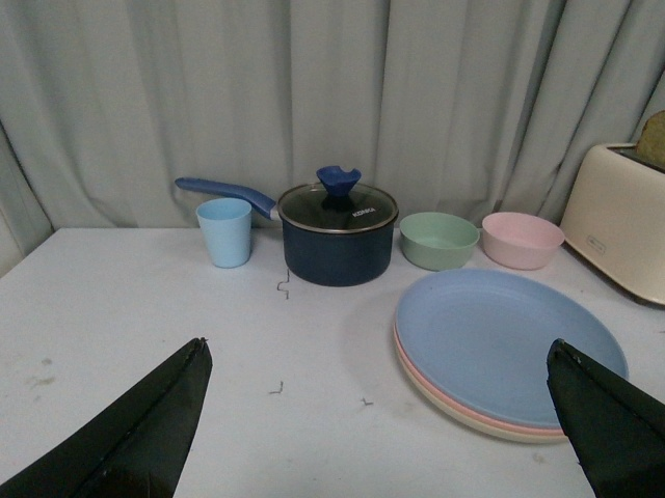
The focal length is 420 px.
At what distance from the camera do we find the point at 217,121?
1.913 ft

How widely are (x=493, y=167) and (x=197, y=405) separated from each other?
65.3cm

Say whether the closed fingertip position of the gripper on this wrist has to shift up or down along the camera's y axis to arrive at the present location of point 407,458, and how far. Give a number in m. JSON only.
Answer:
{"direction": "down", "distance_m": 0.152}

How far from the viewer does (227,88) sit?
1.831 feet

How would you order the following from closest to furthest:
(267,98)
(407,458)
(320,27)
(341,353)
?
1. (407,458)
2. (341,353)
3. (320,27)
4. (267,98)

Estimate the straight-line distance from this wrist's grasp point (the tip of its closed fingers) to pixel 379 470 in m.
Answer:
0.287

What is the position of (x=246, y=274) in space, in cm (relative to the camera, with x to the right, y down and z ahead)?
(-12.3, 2.8, 59.6)

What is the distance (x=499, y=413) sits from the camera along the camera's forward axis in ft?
1.140

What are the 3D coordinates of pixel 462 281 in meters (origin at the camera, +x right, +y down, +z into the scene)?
(0.167, 0.034, 0.529)

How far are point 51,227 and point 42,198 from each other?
0.057 meters

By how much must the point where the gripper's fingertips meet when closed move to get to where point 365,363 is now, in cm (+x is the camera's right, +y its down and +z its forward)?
(2.6, 9.6, 34.5)

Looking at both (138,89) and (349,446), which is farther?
(138,89)

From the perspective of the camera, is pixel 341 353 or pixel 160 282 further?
pixel 160 282

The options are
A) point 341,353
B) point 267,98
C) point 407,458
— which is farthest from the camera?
point 267,98

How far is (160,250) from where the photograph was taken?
651mm

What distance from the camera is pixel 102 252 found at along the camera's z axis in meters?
0.640

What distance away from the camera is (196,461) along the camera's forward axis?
0.345 metres

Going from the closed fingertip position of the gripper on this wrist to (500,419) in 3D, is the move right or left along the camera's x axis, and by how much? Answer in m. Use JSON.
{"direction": "right", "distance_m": 0.132}

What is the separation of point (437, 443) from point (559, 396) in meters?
0.302

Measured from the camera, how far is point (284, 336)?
1.580 feet

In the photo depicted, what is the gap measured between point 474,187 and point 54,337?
630 mm

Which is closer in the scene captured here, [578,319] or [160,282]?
[578,319]

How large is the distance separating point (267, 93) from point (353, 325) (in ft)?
1.100

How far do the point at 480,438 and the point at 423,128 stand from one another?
1.379 feet

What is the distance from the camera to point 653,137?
569 mm

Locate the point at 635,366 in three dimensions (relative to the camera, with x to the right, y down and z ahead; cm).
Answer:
(33.2, 12.3, 45.0)

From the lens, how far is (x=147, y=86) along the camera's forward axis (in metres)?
0.552
